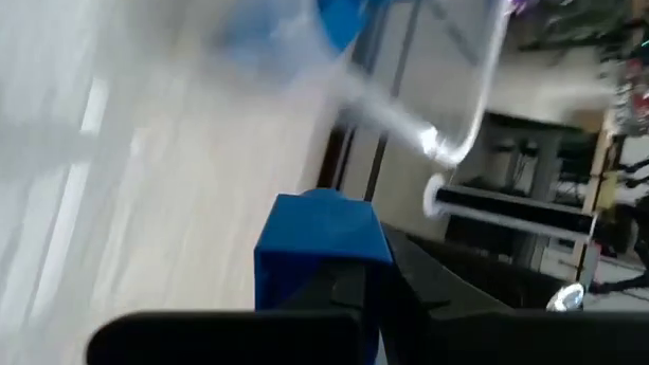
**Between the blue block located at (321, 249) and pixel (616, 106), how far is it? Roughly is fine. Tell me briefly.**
Estimated: 4.2 m.

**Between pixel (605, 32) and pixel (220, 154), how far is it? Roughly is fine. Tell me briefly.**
Estimated: 3.4 m.

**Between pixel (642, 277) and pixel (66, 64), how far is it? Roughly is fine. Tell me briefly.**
Estimated: 3.3 m.

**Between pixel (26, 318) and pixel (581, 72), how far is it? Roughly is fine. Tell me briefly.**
Estimated: 4.1 m.

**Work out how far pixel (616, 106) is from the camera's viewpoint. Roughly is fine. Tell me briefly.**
Approximately 3.2 m.

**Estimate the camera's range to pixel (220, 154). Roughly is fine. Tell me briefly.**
Looks like 0.3 m.

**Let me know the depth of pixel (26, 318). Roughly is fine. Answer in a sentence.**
I'd estimate 0.2 m.

